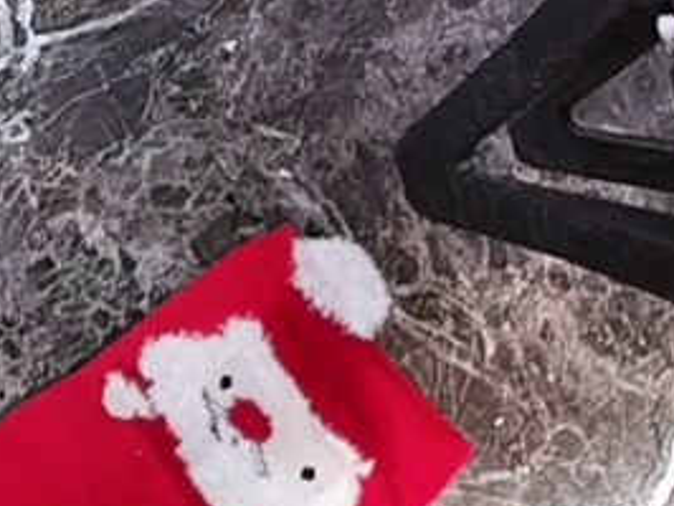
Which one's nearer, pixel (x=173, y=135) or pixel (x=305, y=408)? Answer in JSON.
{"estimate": "pixel (x=305, y=408)"}
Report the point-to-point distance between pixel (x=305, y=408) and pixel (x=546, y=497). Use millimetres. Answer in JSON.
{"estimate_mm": 67}
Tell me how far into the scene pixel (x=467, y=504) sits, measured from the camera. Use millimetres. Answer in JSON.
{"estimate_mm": 209}
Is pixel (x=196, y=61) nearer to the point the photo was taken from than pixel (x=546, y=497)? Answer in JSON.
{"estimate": false}
